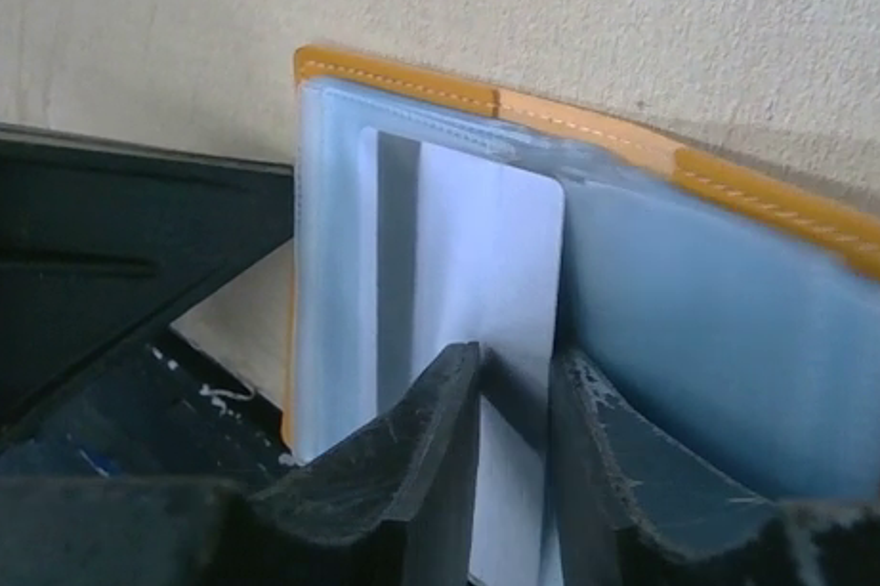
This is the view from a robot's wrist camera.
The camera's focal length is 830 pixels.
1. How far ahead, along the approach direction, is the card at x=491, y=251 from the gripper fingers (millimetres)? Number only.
14
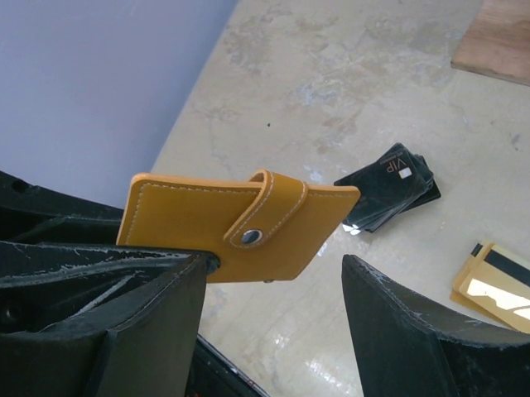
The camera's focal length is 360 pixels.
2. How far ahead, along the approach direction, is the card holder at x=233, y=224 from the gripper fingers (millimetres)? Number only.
16
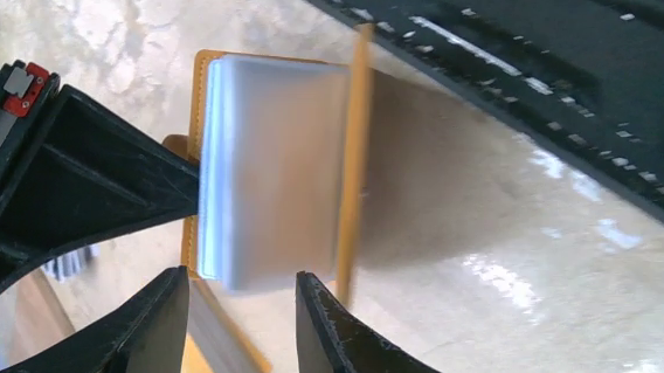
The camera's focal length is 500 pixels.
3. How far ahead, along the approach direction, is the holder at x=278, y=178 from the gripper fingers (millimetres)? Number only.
58
